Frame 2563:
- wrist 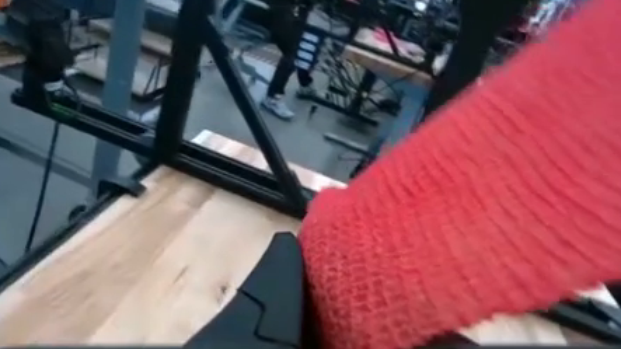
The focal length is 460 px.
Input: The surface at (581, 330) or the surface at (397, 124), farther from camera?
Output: surface at (397, 124)
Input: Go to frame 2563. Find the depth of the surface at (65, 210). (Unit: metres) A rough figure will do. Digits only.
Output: 1.6
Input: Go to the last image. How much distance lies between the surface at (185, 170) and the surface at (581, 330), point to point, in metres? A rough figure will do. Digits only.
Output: 0.6
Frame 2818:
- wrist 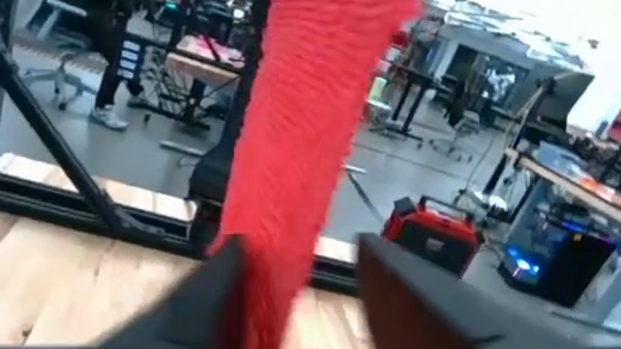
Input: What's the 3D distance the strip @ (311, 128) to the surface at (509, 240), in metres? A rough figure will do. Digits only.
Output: 3.8
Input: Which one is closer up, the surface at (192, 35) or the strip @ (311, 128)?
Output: strip @ (311, 128)
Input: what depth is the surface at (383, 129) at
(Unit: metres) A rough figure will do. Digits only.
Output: 5.1
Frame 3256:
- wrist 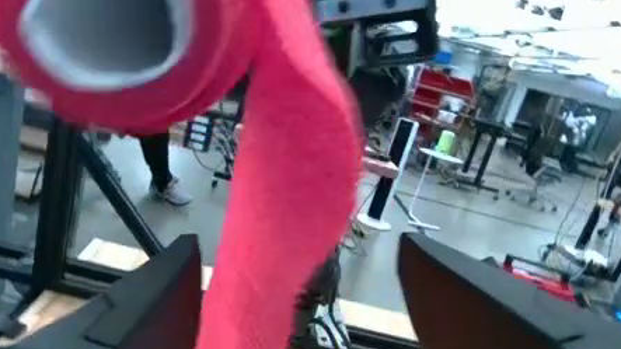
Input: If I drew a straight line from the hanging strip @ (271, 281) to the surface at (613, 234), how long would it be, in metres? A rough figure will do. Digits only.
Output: 4.5
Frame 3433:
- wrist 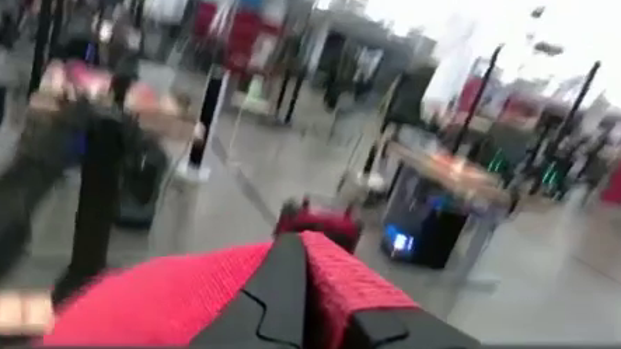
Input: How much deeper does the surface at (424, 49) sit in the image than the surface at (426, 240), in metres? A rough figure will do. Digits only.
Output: 1.2
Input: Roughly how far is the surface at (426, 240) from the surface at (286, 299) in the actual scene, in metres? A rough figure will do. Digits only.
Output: 3.1
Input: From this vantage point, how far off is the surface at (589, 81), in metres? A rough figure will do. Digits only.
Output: 3.9
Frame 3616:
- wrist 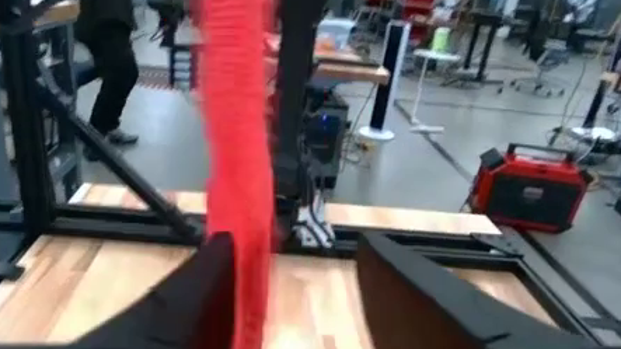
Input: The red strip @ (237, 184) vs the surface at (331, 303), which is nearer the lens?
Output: red strip @ (237, 184)
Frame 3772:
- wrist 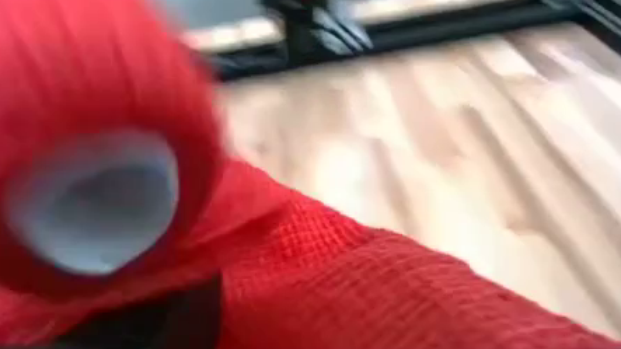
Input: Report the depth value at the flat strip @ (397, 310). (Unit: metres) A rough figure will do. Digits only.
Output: 0.1
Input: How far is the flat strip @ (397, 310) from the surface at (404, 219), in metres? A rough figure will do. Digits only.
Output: 0.3
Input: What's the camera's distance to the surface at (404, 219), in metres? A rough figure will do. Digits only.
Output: 0.4
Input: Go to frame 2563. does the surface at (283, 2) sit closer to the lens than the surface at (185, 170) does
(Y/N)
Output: N.
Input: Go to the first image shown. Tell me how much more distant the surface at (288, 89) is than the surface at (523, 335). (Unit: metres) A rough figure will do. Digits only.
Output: 3.0
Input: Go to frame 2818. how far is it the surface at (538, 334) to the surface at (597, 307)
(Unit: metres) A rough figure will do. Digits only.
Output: 3.6
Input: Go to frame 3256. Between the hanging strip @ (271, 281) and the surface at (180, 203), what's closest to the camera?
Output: hanging strip @ (271, 281)
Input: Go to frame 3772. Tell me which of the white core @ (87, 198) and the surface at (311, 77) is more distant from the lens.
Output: surface at (311, 77)
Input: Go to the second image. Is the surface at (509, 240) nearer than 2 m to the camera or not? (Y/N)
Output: N.
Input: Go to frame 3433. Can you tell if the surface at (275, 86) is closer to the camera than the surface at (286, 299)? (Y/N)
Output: N.
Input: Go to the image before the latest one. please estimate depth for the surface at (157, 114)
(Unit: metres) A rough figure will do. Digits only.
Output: 3.5
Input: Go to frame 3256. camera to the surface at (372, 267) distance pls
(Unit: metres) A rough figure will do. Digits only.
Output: 3.0
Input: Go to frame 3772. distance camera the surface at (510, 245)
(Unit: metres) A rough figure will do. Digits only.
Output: 0.4
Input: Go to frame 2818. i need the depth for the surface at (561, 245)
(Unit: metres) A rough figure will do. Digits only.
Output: 3.0
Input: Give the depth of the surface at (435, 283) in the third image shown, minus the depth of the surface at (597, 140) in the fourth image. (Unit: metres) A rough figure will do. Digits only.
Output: -4.1
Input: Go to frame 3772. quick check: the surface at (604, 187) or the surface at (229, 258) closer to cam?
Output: surface at (229, 258)
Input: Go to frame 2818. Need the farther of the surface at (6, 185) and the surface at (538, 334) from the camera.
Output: surface at (6, 185)
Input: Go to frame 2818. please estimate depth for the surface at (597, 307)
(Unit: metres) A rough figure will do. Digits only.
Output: 3.1
